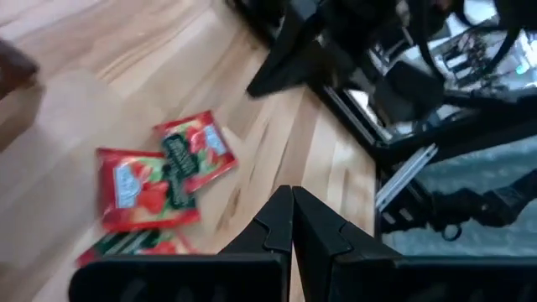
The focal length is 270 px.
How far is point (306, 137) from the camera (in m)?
0.413
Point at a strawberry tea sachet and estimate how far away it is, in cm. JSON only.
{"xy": [200, 156], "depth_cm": 26.3}
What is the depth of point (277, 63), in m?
0.220
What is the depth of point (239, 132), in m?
0.318
